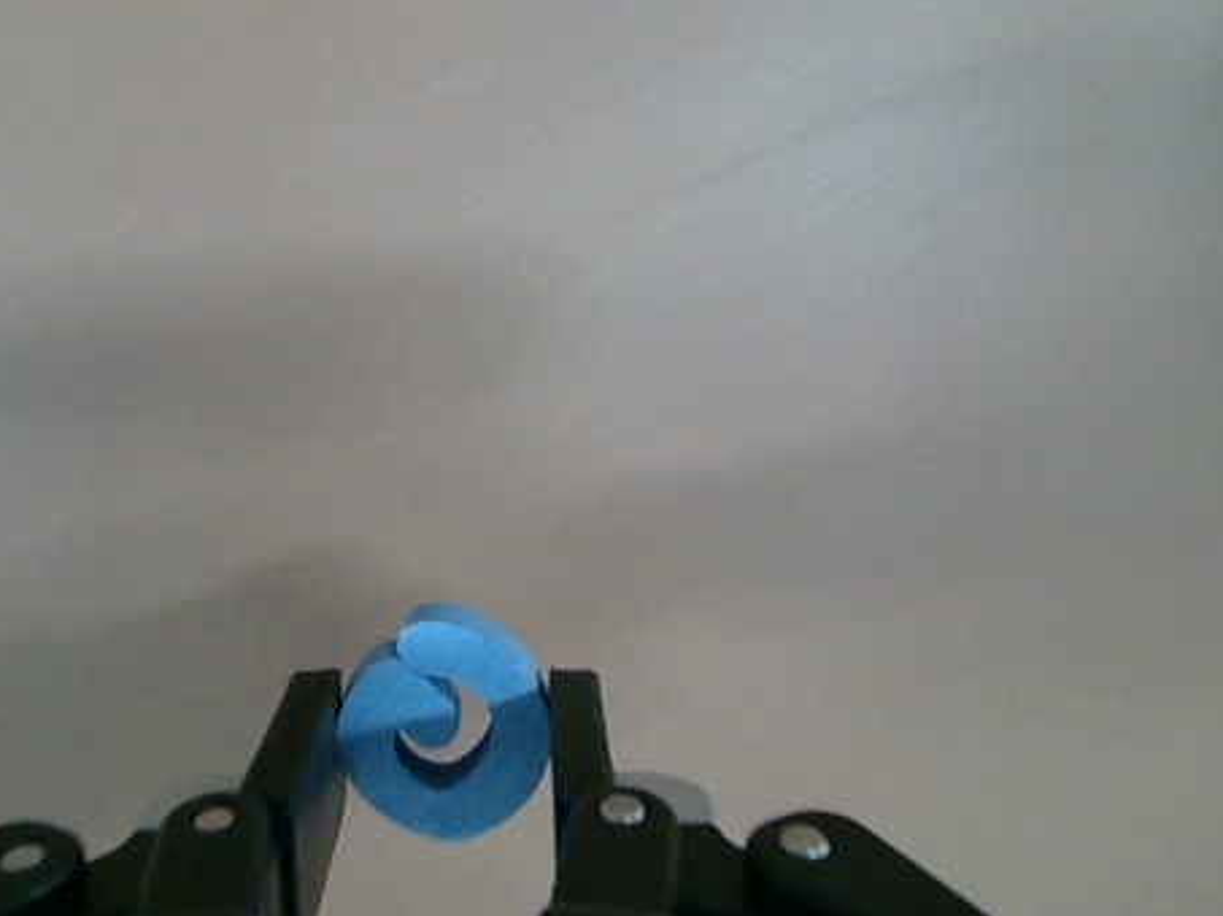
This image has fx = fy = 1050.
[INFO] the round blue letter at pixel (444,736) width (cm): 3.1
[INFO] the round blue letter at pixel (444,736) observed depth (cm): 15.0
